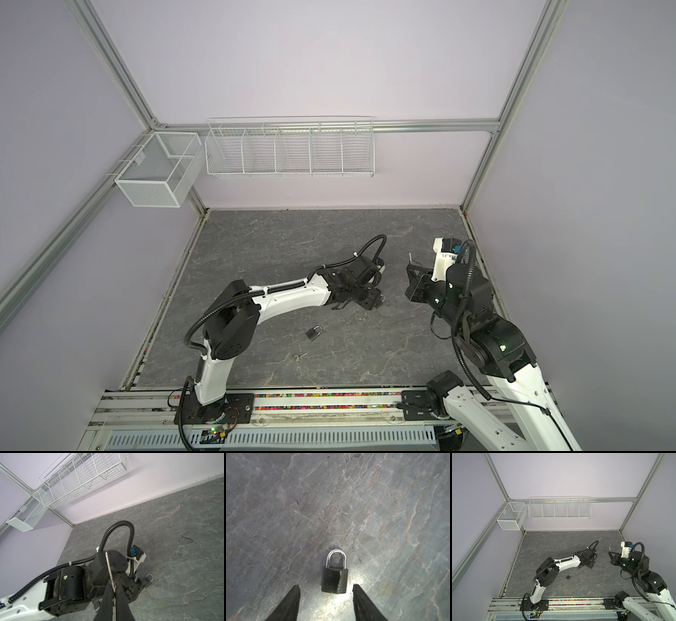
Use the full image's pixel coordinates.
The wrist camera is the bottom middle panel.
Measure the gap from the fingertips to the padlock near (334, 579).
Options: 1.1 cm | 0.7 cm | 1.7 cm | 2.8 cm
2.8 cm

